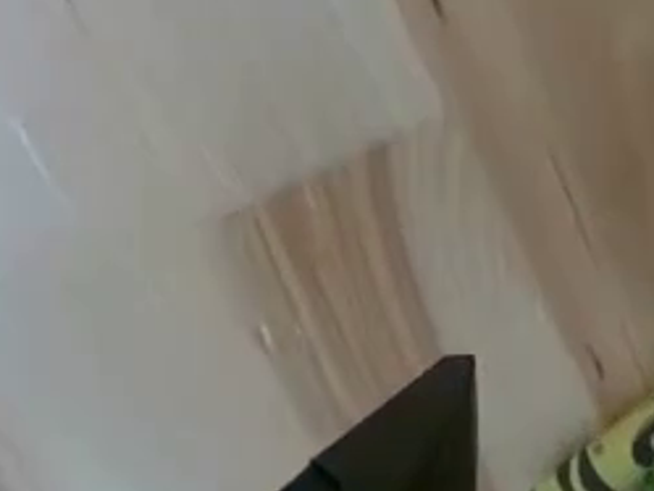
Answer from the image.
Estimate the true distance between the point at column 476, row 258 and the point at column 416, row 413. Measure in centimeters. Roughly is fine. Don't use digits.
Four centimetres.
The point at column 476, row 258 — depth (centimeters)? Roughly is fine. Don't use digits.
Twelve centimetres.
Need to know the nearer one: the point at column 334, row 103 or the point at column 416, row 413.
The point at column 416, row 413.
Report the point-to-point distance between the point at column 334, row 103 and the point at column 584, row 1. Measure in centimeters. Roughly is fine. Don't use digits.
Four centimetres.
How far is the point at column 119, row 347 from the point at column 629, row 1 (centimeters)? Roughly is fine. Don't use digits.
Nine centimetres.
Would the point at column 119, row 347 be more than 6 centimetres from the camera in this shot?
Yes.
Depth to the point at column 584, row 1, please. Measure in centimeters. Roughly is fine. Don't use digits.
Eleven centimetres.
